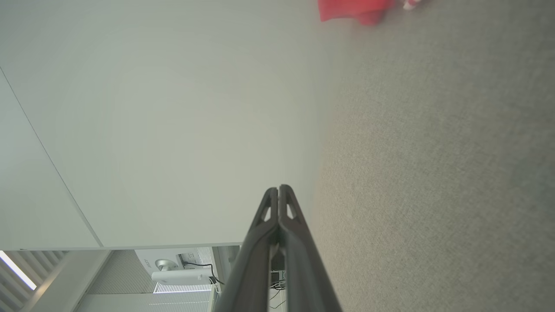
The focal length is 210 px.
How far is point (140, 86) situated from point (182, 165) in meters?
0.239

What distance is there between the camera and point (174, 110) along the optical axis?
577mm

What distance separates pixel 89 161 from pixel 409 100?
0.843 m

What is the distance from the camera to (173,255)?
130.6 cm

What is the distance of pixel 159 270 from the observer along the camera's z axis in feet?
4.501

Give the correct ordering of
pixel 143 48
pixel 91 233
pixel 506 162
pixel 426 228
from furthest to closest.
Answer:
1. pixel 91 233
2. pixel 143 48
3. pixel 426 228
4. pixel 506 162

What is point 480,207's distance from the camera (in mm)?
117

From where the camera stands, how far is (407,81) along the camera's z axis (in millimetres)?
170

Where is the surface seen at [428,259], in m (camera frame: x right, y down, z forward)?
(0.108, 0.061, 0.151)

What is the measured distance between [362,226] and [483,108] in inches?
6.35

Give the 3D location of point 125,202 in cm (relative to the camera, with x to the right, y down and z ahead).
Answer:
(-53.0, 9.7, 74.3)

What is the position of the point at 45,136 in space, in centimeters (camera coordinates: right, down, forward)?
(-68.1, -11.3, 60.3)

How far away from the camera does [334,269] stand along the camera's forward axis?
335mm

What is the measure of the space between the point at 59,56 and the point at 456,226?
814mm

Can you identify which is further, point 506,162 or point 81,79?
point 81,79

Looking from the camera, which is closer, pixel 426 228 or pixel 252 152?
pixel 426 228

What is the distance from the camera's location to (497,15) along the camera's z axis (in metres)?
0.102

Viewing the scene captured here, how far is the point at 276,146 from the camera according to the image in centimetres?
64.1

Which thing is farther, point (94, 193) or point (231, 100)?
point (94, 193)

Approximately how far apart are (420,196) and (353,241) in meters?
0.127

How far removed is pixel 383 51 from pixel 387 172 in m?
0.117

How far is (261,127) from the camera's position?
60.9 cm

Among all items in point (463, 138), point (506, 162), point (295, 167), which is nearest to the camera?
point (506, 162)
